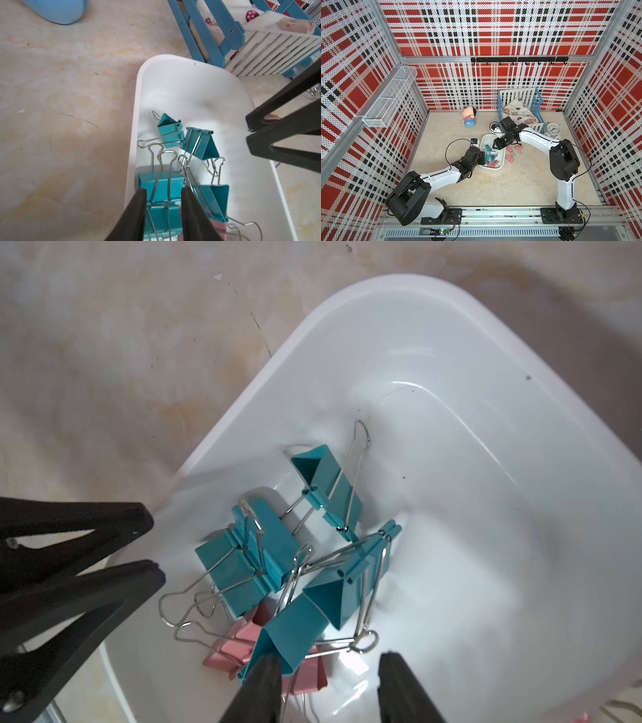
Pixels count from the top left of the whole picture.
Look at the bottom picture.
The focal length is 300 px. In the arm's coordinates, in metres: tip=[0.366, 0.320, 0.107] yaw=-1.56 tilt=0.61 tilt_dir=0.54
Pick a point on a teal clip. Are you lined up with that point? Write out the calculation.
Teal clip: pixel (292, 629)
Spot straight below the gripper: (378, 606)
Offset right in the image ≈ -0.036 m
Offset up in the image ≈ -0.006 m
Image right, in the arm's axes = (cos(yaw), sin(yaw)) = (cos(-1.56), sin(-1.56)) = (0.011, -1.000)
Image up, in the arm's axes = (-sin(yaw), cos(yaw)) = (1.000, 0.011)
Move = offset right × image right + offset up × image up = -0.036 × (0.011, -1.000) + (-0.006) × (1.000, 0.011) = (-0.006, 0.036) m
Goal = tip + move = (0.366, 0.320) + (-0.006, 0.036) = (0.360, 0.356) m
Distance to move = √((-0.006)² + 0.036²) = 0.036 m
Lined up (within 0.02 m)? 0.036 ≥ 0.02, so no
